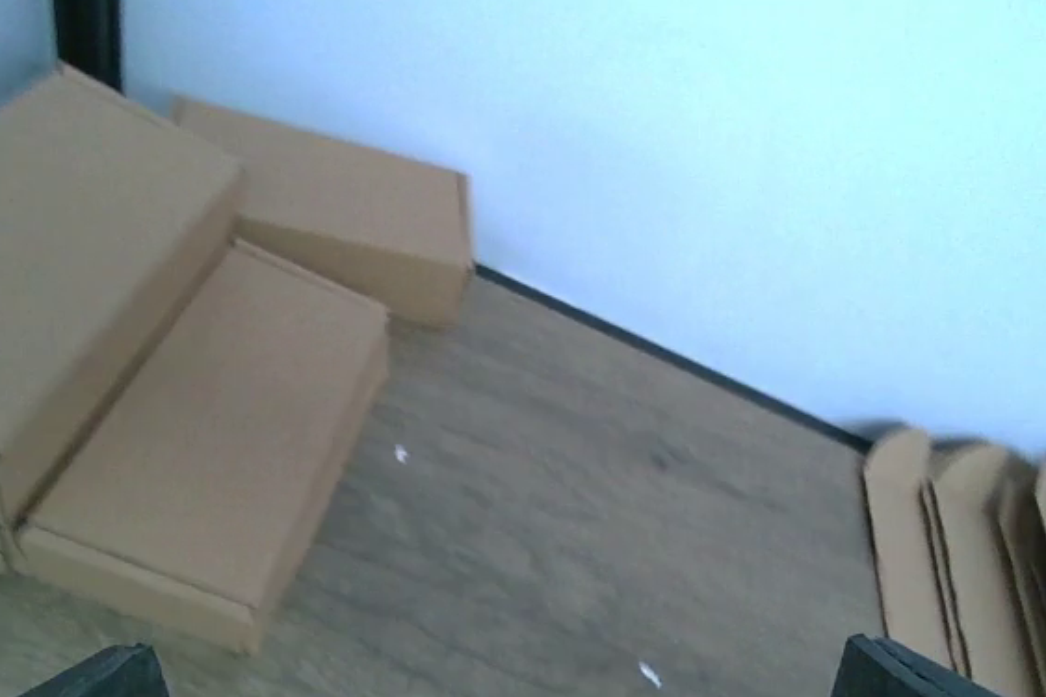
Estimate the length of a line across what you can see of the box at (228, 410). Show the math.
Physical size ≈ 18.4 cm
Edge pixels: (128, 611), (298, 271)
Size in pixels = √((298 − 128)² + (611 − 271)²) = 380 px
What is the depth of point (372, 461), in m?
0.401
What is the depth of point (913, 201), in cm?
44.0
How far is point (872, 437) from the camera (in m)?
0.601
